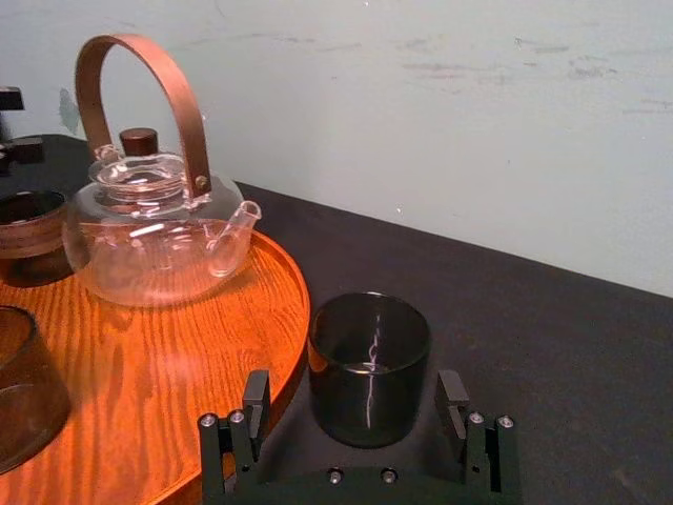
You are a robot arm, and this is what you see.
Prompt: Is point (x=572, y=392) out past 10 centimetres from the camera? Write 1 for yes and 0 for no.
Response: 1

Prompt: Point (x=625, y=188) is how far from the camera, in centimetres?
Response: 33.8 centimetres

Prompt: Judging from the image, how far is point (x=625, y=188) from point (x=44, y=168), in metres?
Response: 0.733 metres

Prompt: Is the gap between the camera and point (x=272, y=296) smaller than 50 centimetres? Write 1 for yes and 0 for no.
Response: 1

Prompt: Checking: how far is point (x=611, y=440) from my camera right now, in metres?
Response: 0.230 metres

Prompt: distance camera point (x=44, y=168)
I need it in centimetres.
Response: 61.3 centimetres

